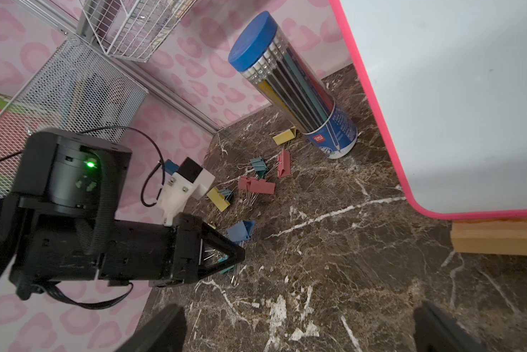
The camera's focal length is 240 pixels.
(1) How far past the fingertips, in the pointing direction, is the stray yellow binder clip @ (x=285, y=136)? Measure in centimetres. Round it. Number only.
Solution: 42
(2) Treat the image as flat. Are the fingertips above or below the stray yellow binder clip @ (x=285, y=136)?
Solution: below
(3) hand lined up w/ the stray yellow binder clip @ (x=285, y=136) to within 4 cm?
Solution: no
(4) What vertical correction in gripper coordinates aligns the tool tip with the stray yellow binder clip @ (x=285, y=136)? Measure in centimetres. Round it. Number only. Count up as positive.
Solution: -6
